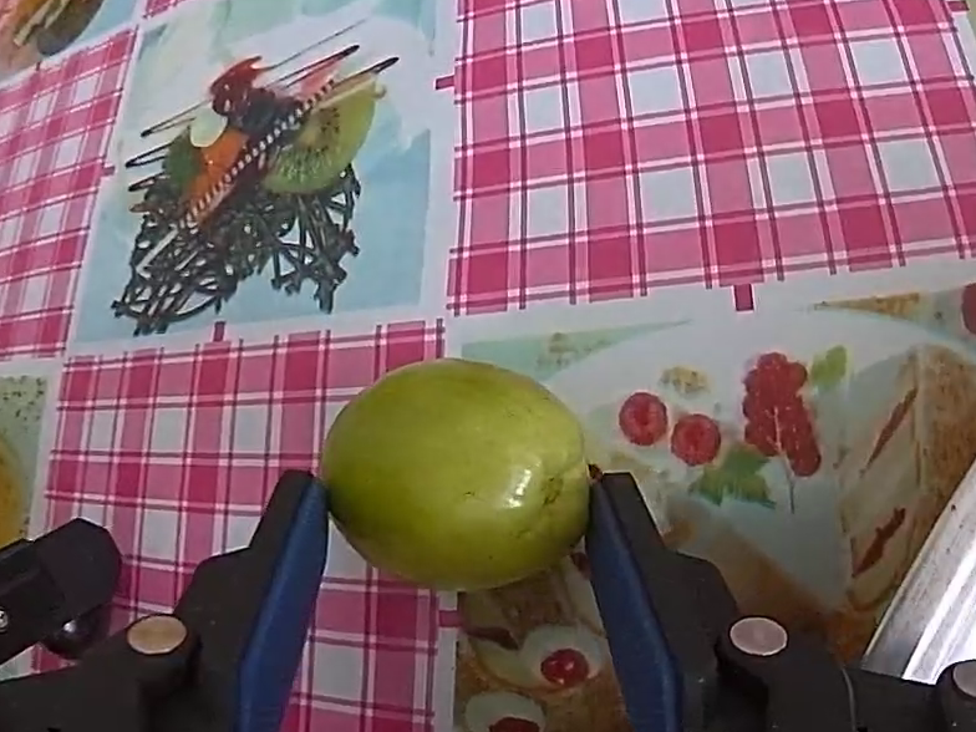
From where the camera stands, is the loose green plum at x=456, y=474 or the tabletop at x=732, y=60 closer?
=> loose green plum
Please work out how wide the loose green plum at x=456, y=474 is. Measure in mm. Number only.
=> 43
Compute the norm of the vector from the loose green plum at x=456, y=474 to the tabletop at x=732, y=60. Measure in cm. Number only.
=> 11.4
